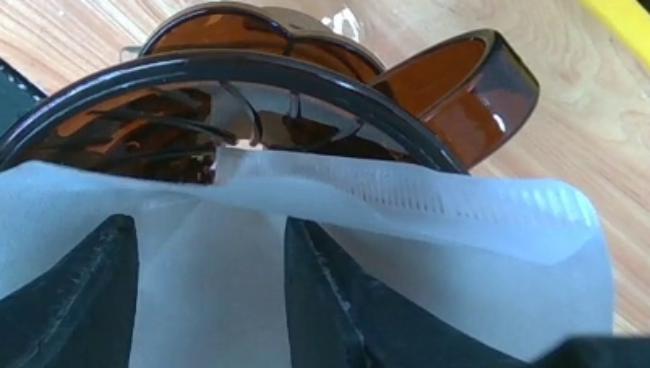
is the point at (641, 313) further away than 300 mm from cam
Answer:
Yes.
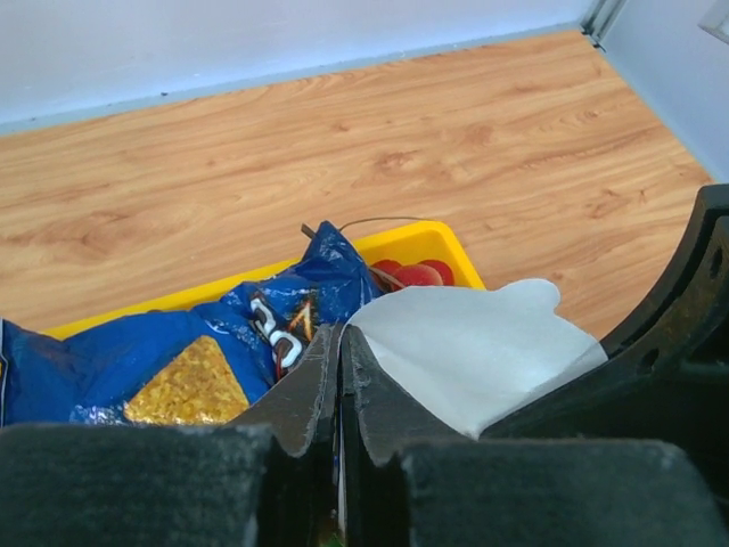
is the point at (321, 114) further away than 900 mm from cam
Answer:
No.
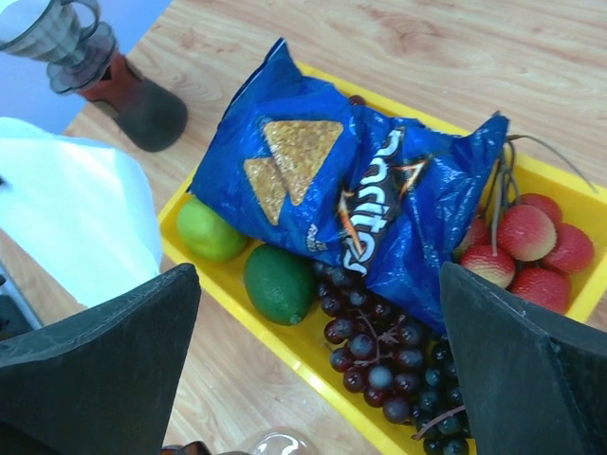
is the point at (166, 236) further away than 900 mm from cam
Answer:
No.
